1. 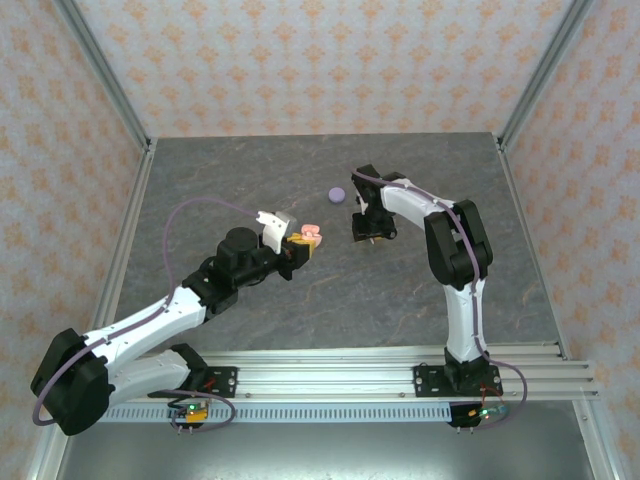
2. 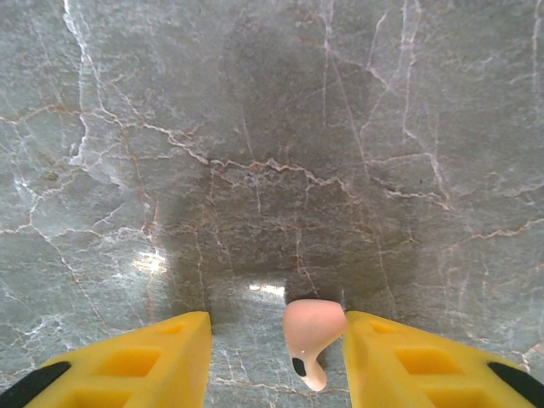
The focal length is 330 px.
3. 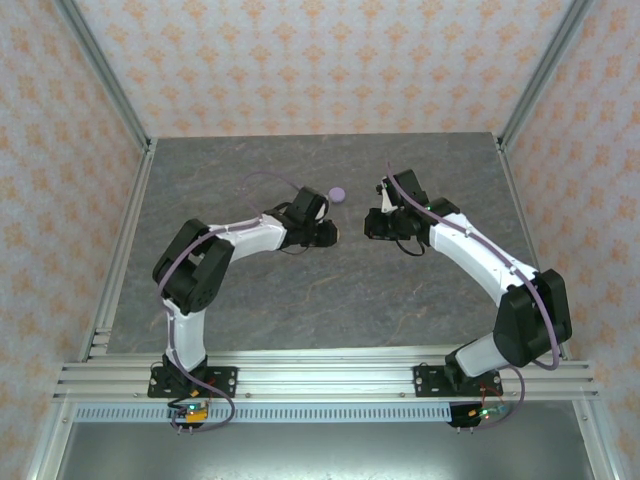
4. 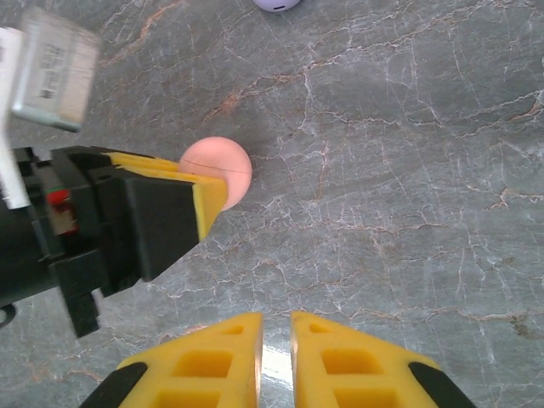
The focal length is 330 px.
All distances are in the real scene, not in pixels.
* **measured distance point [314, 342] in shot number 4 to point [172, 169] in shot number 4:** 16 centimetres
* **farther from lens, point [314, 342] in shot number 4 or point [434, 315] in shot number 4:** point [434, 315] in shot number 4
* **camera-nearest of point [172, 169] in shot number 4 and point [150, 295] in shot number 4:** point [172, 169] in shot number 4
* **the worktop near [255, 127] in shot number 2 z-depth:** 8 centimetres
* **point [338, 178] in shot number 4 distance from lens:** 22 centimetres
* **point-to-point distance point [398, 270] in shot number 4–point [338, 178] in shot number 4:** 7 centimetres
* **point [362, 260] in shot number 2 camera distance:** 9 centimetres
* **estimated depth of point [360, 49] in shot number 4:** 22 centimetres
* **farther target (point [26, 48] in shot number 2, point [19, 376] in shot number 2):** point [19, 376] in shot number 2
